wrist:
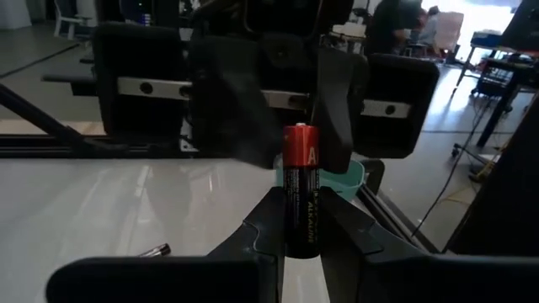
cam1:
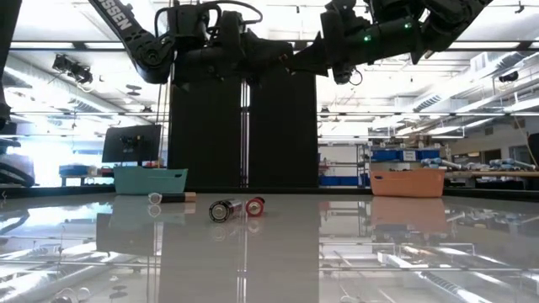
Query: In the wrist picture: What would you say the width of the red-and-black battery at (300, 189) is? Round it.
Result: 1 centimetre
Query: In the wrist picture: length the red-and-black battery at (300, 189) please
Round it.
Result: 5 centimetres
